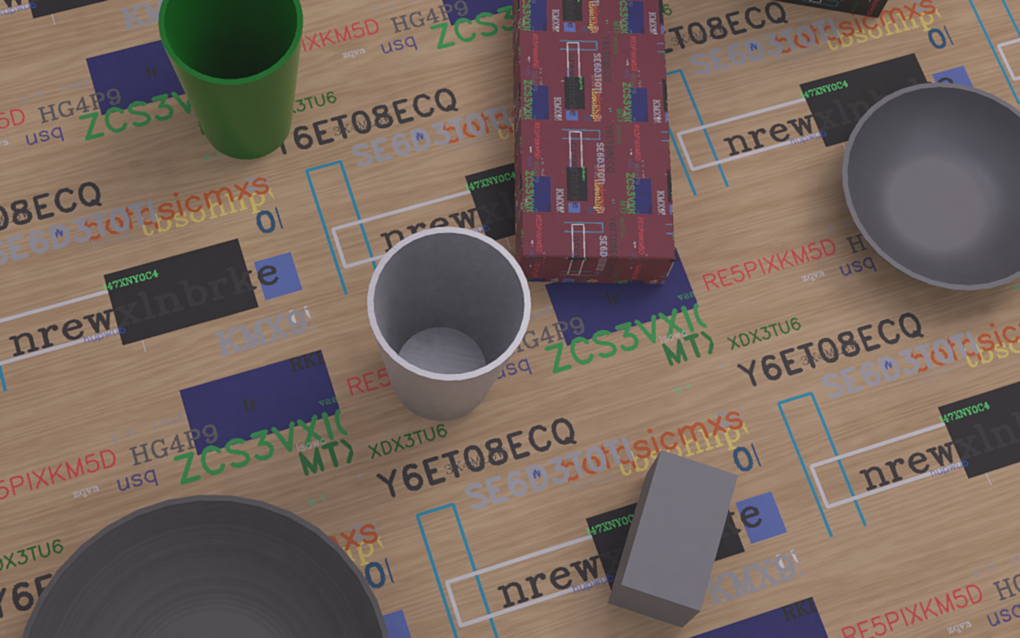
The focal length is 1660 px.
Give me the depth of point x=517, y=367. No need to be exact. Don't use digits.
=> nine hundred twenty-eight millimetres
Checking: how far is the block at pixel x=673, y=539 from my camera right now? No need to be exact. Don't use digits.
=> eight hundred forty-eight millimetres
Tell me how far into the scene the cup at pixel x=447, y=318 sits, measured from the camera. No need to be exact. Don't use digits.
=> nine hundred eighteen millimetres
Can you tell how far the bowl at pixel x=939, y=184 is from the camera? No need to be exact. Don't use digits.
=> nine hundred eighty-three millimetres
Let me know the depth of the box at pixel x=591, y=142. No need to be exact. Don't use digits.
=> nine hundred thirty-five millimetres
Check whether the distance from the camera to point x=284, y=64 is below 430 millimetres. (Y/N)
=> N
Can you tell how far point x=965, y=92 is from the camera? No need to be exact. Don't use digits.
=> nine hundred seventy-three millimetres
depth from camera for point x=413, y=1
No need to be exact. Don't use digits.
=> one thousand two millimetres
